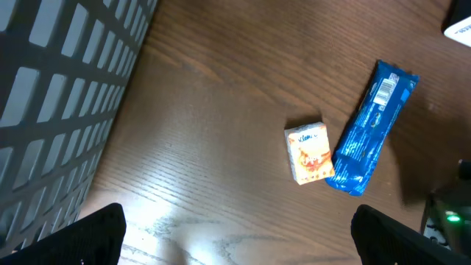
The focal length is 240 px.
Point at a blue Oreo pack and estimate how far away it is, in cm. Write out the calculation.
Position in the image: (393, 84)
Endpoints: (340, 189), (399, 69)
Size in the image = sqrt((399 - 340)**2 + (189 - 69)**2) = 134 px
Real size ~ 18.5 cm
Depth = focal length * real size / size in the image = 240 * 18.5 / 134 = 33.1 cm
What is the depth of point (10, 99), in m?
0.101
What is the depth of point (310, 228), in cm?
35.8
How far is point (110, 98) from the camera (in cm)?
24.5
